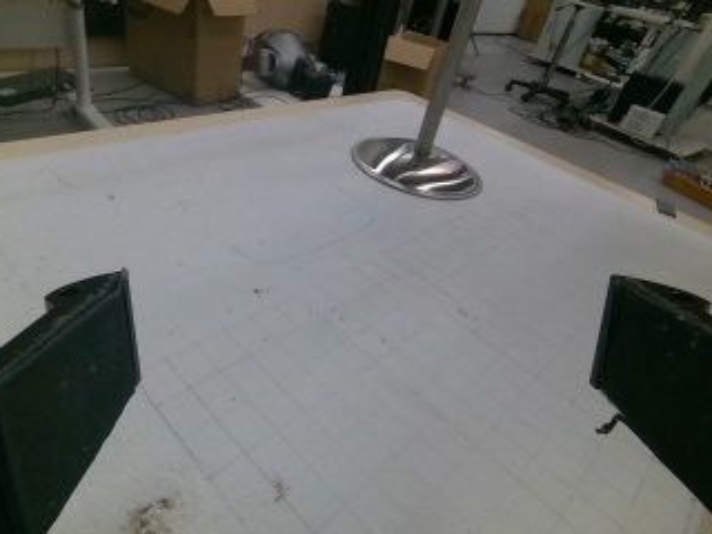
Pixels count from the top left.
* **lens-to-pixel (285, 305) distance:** 12.4 inches.
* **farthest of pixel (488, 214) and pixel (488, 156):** Pixel (488, 156).
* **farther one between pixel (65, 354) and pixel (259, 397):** Pixel (259, 397).
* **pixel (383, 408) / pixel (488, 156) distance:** 18.0 inches.
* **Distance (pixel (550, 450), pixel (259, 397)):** 6.3 inches.
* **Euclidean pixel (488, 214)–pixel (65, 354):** 18.5 inches.
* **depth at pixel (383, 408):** 10.5 inches.
